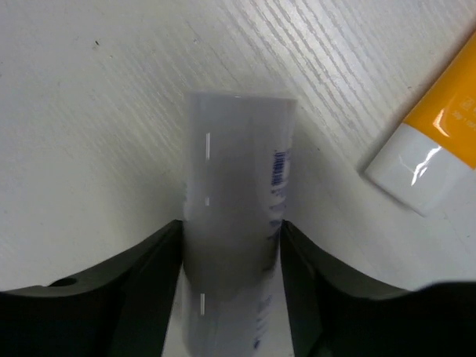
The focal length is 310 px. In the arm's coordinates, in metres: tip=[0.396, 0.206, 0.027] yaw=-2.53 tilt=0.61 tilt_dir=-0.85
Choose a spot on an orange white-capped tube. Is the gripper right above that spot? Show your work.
Orange white-capped tube: pixel (445, 137)
Where the gripper would land: (231, 227)
Gap right in the image ≈ 0.087 m
Gap up in the image ≈ 0.045 m
Image right, in the arm's axes = (cos(yaw), sin(yaw)) = (cos(-2.53), sin(-2.53)) = (-0.819, -0.574)
Image up, in the arm's axes = (-sin(yaw), cos(yaw)) = (0.574, -0.819)
Move = gap right · image right + gap up · image up = 0.087 · (-0.819, -0.574) + 0.045 · (0.574, -0.819) = (-0.045, -0.087) m
Target = tip + move = (0.396, 0.206) + (-0.045, -0.087) = (0.351, 0.119) m
Distance to move = √((-0.045)² + (-0.087)²) = 0.098 m
Lined up (within 0.02 m)? 0.098 ≥ 0.02, so no
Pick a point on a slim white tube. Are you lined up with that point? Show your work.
Slim white tube: pixel (239, 133)
Where the gripper would land: (231, 227)
Gap right in the image ≈ 0.006 m
Gap up in the image ≈ 0.047 m
Image right, in the arm's axes = (cos(yaw), sin(yaw)) = (cos(-2.53), sin(-2.53)) = (-0.819, -0.574)
Image up, in the arm's axes = (-sin(yaw), cos(yaw)) = (0.574, -0.819)
Move = gap right · image right + gap up · image up = 0.006 · (-0.819, -0.574) + 0.047 · (0.574, -0.819) = (0.022, -0.042) m
Target = tip + move = (0.396, 0.206) + (0.022, -0.042) = (0.418, 0.164) m
Distance to move = √(0.022² + (-0.042)²) = 0.047 m
Lined up (within 0.02 m)? 0.047 ≥ 0.02, so no
